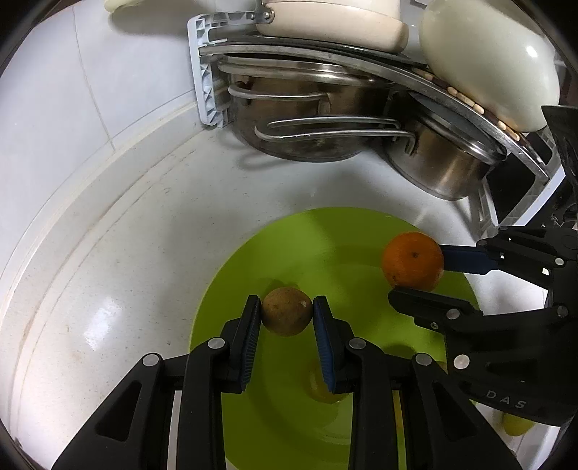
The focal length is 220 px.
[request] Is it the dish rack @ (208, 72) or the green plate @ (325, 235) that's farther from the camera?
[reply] The dish rack, by depth.
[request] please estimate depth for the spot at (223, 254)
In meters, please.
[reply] 0.170 m or so.
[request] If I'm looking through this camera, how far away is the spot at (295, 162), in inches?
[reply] Estimated at 9.3 in.
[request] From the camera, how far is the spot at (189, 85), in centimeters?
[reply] It's roughly 21.9 cm from the lens.
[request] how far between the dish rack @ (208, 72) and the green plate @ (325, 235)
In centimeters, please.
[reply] They're about 23.1 cm apart.
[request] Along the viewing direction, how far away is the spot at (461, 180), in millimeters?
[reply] About 190 mm from the camera.
